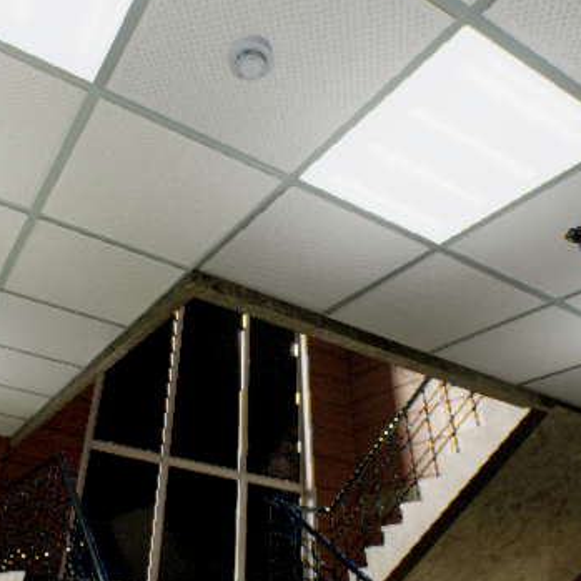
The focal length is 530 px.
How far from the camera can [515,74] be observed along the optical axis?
2.13 meters

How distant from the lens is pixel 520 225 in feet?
9.72

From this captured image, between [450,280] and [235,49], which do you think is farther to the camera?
[450,280]

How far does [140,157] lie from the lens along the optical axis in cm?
239

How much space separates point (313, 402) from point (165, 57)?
8794 mm

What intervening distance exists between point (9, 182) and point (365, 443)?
28.8 ft

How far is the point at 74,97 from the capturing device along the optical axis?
6.78 ft

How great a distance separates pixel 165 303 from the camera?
3466mm

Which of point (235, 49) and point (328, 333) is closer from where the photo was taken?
point (235, 49)

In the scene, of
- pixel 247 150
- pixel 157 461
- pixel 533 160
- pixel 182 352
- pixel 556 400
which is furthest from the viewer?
pixel 182 352

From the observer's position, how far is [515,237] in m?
3.05

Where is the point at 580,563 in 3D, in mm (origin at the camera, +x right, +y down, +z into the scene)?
(3019, 2903, 6768)

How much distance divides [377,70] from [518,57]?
503 mm

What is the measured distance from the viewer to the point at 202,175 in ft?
8.28

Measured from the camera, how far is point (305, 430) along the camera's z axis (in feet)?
32.5

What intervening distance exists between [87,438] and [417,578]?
170 inches

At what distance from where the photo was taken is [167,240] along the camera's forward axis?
2977 mm

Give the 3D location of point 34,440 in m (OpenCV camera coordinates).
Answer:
(-3.44, 2.00, 6.82)

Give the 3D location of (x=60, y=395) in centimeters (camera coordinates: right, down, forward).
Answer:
(-230, 104, 509)

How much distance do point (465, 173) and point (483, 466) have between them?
3.48 metres

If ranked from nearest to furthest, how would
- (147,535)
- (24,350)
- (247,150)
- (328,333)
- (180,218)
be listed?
(247,150)
(180,218)
(328,333)
(24,350)
(147,535)

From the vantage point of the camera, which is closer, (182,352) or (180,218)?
(180,218)

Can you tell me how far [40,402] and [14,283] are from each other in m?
2.53
